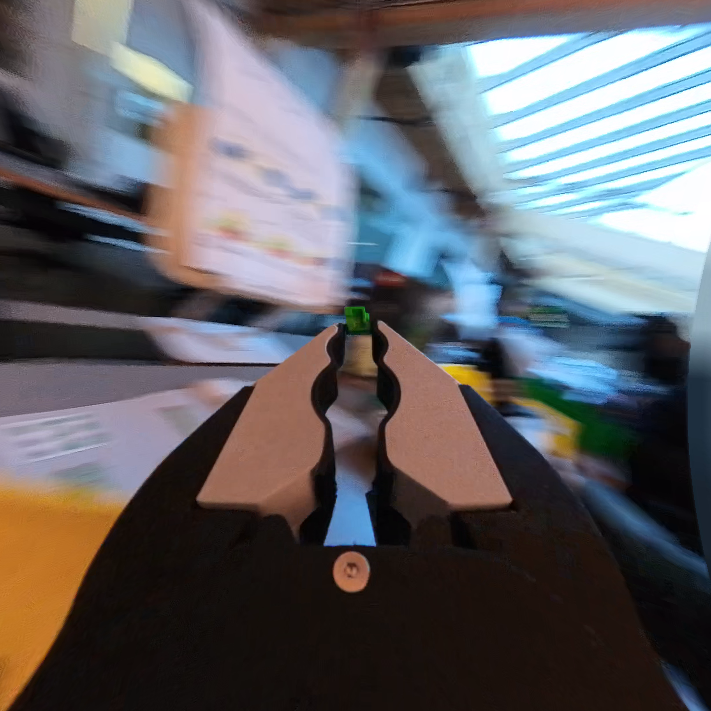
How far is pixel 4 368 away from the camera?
0.32 metres

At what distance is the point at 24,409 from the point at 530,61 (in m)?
5.49

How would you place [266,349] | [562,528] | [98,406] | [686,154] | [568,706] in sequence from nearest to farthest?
[568,706]
[562,528]
[98,406]
[266,349]
[686,154]

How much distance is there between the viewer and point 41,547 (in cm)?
13.8

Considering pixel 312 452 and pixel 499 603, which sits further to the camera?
pixel 312 452

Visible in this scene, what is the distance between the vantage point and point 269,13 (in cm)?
350.4

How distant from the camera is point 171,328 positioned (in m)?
0.56

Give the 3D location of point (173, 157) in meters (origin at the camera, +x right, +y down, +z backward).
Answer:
(-0.230, -0.250, -0.397)

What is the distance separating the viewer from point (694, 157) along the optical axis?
12.973 feet

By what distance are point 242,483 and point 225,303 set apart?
2200 mm

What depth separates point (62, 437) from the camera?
0.909ft

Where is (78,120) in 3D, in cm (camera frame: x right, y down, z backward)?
(-269.5, -227.7, -306.9)

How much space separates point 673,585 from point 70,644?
1.570 ft

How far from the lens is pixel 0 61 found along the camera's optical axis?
262.7 cm

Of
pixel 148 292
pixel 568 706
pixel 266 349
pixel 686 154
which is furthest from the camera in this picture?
pixel 686 154

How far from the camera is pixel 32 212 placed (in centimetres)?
118.6

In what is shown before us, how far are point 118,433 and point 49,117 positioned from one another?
4.35 m

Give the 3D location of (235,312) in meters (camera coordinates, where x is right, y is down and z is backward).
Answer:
(-0.828, -0.293, -2.170)

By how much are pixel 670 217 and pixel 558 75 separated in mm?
2525

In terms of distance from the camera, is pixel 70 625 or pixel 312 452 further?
pixel 312 452

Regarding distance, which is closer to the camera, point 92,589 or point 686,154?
point 92,589

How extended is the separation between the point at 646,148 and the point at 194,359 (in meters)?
6.03

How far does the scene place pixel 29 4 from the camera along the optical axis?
8.520 ft
